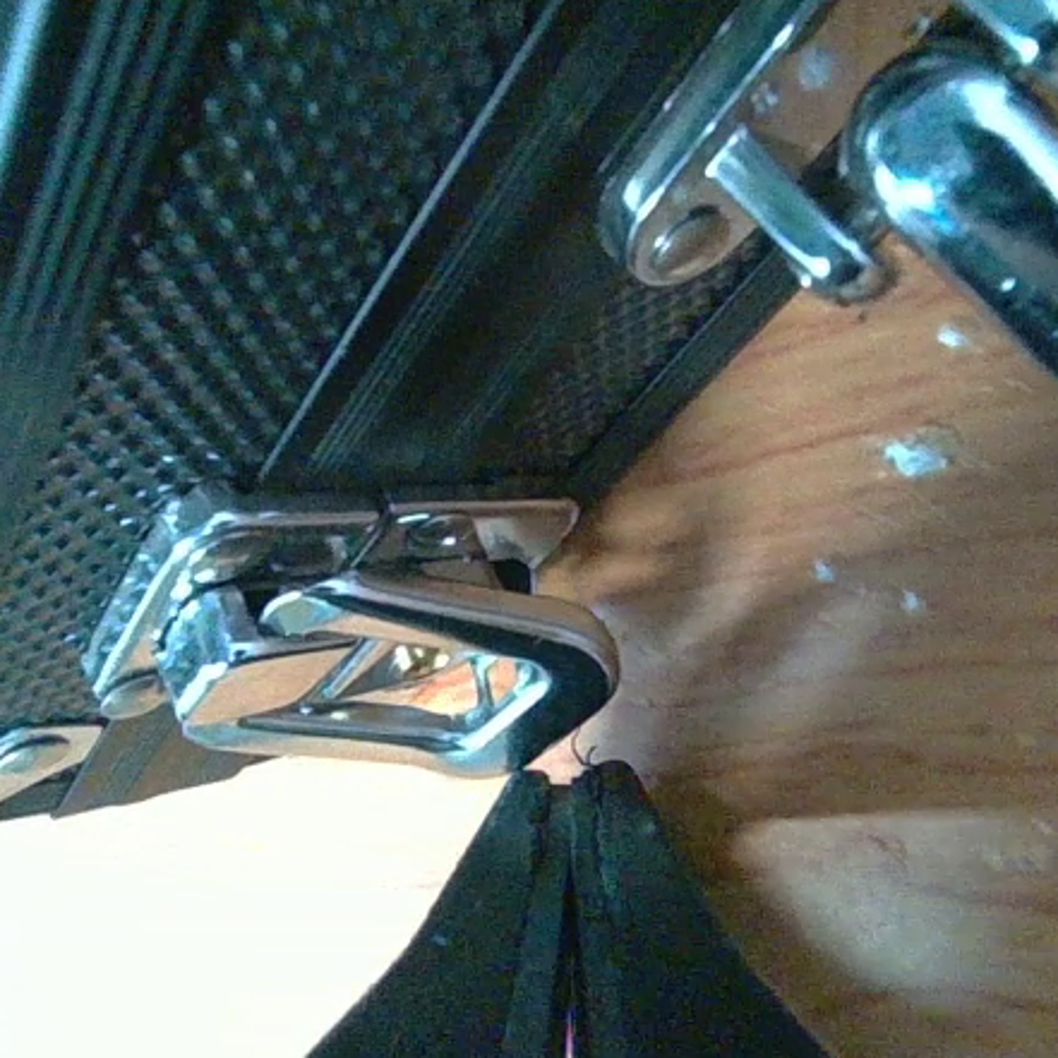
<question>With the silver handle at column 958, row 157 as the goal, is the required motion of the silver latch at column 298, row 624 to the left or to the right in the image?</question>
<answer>right</answer>
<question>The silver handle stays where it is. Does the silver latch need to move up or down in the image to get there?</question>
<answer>up</answer>
